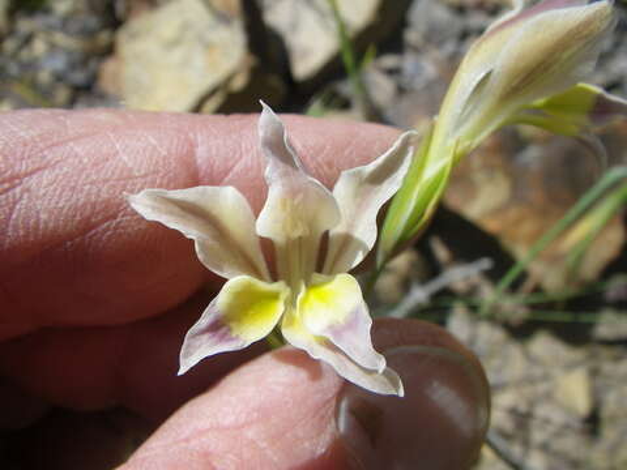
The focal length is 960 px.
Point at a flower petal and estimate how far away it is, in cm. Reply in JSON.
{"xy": [291, 201], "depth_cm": 12.5}
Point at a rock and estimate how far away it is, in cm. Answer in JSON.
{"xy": [575, 392], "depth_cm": 23.5}
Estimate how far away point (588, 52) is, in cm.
12.8
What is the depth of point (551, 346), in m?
0.243
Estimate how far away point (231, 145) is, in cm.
16.4
